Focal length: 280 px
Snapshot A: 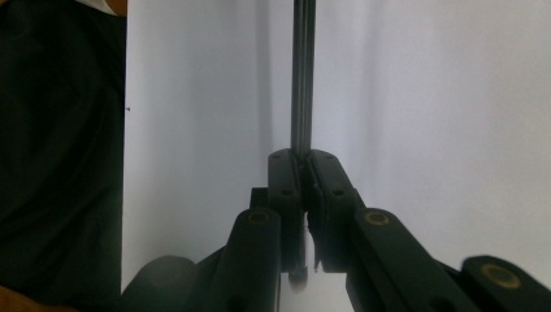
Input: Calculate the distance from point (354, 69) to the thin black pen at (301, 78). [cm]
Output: 9.1 centimetres.
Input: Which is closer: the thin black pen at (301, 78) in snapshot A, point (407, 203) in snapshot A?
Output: The thin black pen at (301, 78) in snapshot A.
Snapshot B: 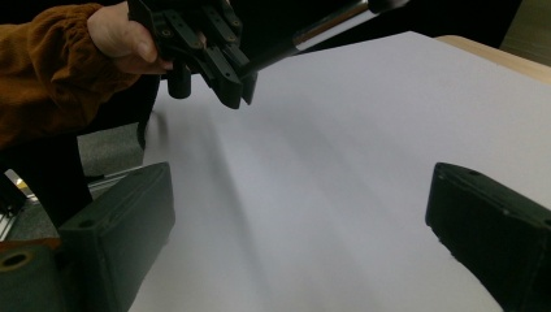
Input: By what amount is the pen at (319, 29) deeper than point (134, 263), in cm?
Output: 4.3 centimetres.
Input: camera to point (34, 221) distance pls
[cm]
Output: 121.4 centimetres.
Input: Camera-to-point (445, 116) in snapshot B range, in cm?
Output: 32.4 centimetres.
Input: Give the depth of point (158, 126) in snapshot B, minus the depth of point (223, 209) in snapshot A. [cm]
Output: 20.4 centimetres.
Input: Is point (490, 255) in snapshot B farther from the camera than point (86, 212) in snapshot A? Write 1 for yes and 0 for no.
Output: 0
